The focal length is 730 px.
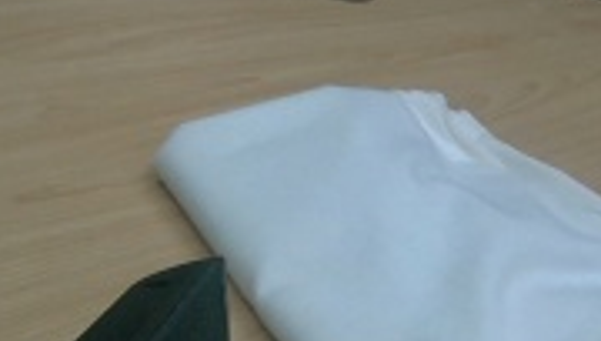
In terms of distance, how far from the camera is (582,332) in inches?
8.72

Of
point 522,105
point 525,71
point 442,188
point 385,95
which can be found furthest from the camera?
point 525,71

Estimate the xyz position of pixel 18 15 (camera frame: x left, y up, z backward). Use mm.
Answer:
(147, 81, -422)

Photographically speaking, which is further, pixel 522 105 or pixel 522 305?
pixel 522 105

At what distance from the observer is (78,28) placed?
417 mm

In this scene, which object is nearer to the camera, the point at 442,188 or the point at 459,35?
the point at 442,188

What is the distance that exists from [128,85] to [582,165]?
0.231 meters

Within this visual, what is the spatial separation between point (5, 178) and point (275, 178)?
104mm

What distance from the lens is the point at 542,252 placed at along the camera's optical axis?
253 mm

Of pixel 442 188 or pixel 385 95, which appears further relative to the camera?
pixel 385 95

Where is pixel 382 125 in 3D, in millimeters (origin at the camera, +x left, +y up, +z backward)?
(-34, 18, -297)

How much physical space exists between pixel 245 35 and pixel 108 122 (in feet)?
0.438

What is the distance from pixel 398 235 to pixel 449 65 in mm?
234

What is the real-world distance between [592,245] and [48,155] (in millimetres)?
218

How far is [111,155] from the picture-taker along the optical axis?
0.316 meters

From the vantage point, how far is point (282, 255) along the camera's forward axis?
242 millimetres

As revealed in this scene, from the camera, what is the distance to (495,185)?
29.0 centimetres

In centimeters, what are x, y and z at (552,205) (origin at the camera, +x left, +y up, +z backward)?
(-10.2, -1.4, -28.2)

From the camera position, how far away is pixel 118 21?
0.433 meters

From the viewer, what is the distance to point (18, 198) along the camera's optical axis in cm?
28.3

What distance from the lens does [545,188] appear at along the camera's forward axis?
29.7cm

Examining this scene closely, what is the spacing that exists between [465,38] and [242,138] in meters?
0.259

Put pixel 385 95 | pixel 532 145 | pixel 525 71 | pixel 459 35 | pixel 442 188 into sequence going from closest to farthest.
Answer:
pixel 442 188 < pixel 385 95 < pixel 532 145 < pixel 525 71 < pixel 459 35
